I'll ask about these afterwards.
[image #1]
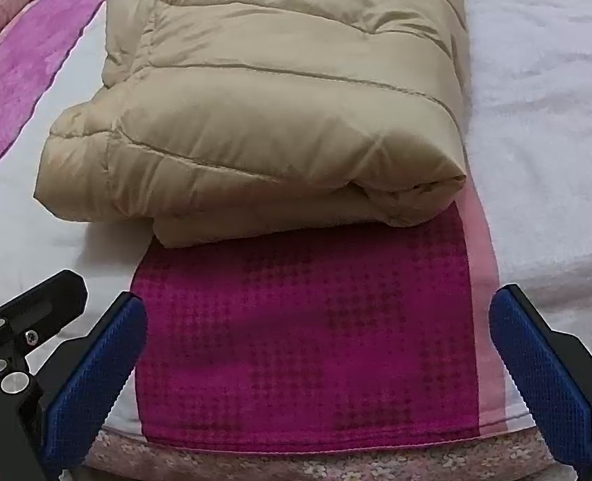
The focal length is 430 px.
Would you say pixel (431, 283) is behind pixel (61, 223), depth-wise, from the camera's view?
No.
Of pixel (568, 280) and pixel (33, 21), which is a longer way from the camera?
Pixel (33, 21).
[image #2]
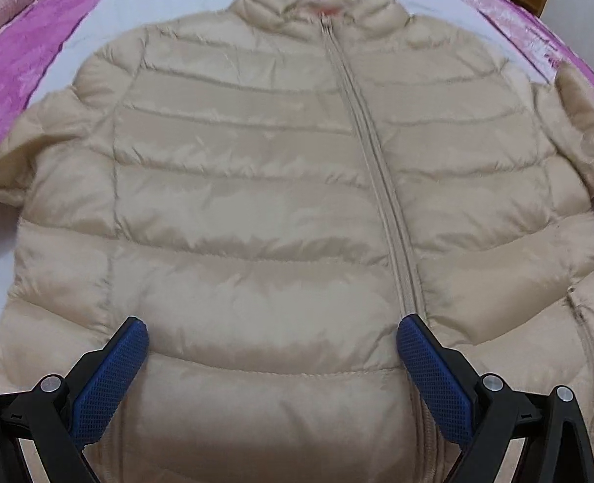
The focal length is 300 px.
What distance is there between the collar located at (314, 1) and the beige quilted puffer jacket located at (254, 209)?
About 10.9 in.
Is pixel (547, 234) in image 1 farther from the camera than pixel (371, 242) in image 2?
Yes.
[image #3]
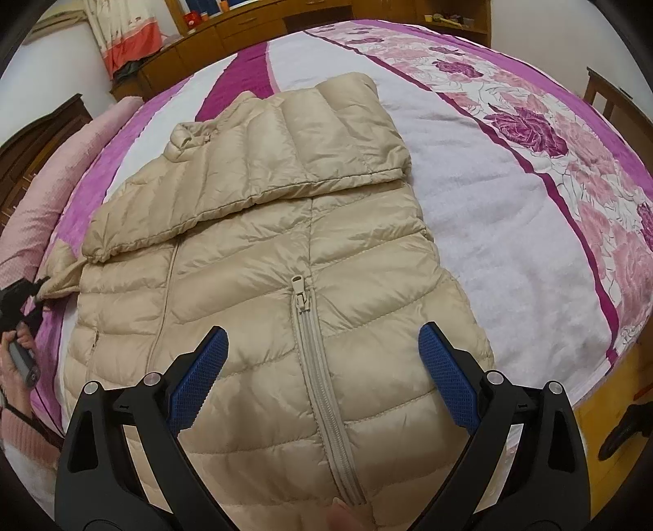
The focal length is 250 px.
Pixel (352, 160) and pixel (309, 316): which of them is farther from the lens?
Pixel (352, 160).
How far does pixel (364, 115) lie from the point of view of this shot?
About 7.7 in.
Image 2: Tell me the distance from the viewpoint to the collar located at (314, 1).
About 10.1 in.
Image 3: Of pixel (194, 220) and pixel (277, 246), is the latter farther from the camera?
No.
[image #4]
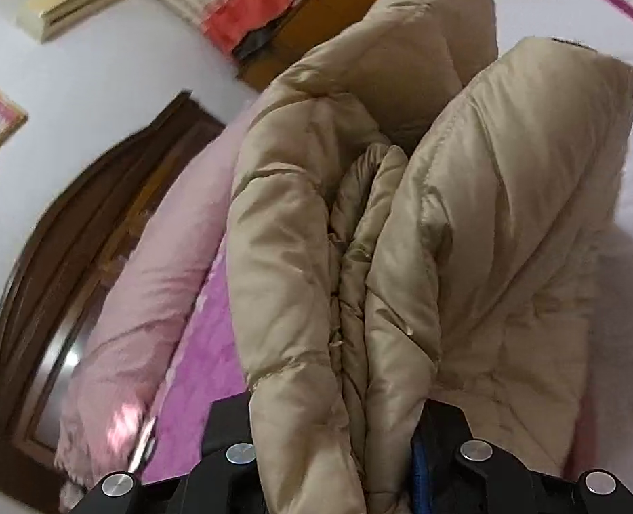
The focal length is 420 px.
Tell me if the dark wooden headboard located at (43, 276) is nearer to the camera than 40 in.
No.
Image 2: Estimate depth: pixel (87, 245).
About 5.0 in.
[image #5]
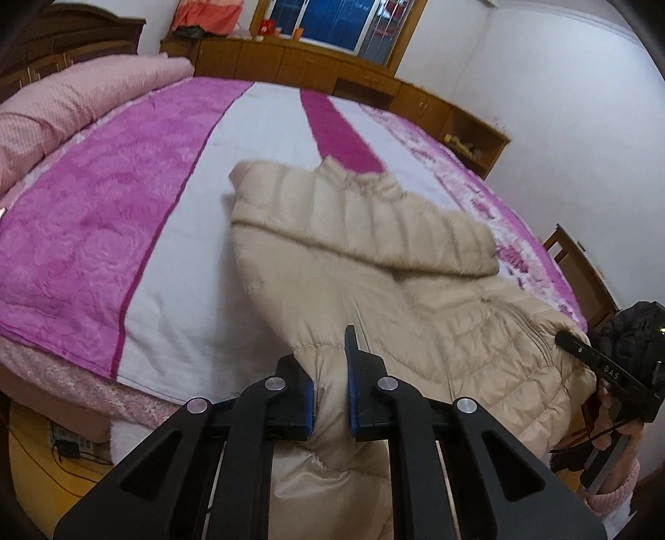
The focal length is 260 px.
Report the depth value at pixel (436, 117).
About 76.5 in.
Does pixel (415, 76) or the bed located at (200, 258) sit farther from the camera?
Pixel (415, 76).
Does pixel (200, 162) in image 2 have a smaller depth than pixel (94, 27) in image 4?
Yes.
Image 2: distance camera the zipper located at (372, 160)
About 6.5 in.
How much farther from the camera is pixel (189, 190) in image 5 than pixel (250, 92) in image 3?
1.9 in.
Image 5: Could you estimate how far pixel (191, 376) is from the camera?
About 7.6 in.
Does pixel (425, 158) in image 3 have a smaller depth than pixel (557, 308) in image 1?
No.
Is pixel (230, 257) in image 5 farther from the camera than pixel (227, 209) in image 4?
No.
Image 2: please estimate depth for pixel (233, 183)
About 5.9 in.
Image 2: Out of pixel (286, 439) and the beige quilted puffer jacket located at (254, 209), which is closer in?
Pixel (286, 439).
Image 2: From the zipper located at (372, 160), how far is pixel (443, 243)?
About 2.4 in.
